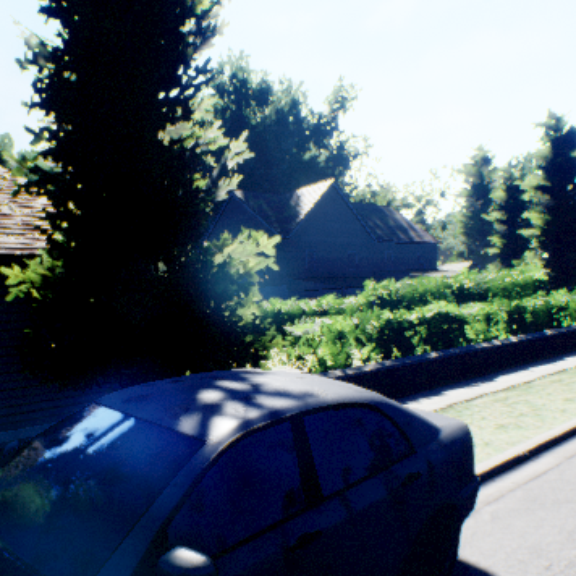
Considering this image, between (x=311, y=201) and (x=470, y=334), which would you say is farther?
(x=311, y=201)

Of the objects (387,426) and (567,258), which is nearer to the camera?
(387,426)

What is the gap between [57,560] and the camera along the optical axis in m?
2.01

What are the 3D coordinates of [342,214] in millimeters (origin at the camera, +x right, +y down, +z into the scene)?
(3908, -5520, 43102)

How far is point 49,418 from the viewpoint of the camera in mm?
9723

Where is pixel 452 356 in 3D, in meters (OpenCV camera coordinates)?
(3.78, 1.72, 13.04)

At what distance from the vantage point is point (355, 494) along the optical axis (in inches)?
122

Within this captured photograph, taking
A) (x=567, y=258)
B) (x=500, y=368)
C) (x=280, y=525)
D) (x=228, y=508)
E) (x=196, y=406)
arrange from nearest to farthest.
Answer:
(x=228, y=508) < (x=280, y=525) < (x=196, y=406) < (x=500, y=368) < (x=567, y=258)

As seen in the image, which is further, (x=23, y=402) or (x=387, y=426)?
(x=23, y=402)

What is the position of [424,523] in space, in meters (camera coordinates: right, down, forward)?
(0.93, 1.64, 3.63)

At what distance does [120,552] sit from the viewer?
6.60 feet

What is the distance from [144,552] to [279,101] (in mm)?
64241

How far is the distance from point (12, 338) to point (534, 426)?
9166mm

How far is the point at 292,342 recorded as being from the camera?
10875 millimetres

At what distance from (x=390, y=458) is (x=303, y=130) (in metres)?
58.3

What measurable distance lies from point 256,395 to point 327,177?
4982 cm

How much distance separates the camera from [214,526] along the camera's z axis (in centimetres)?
235

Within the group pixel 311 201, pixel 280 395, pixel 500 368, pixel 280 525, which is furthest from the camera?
pixel 311 201

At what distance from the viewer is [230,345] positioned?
7.93m

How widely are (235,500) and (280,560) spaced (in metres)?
0.39

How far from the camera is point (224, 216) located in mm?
42939

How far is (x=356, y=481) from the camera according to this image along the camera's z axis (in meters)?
3.17

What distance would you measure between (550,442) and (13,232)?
9973 mm
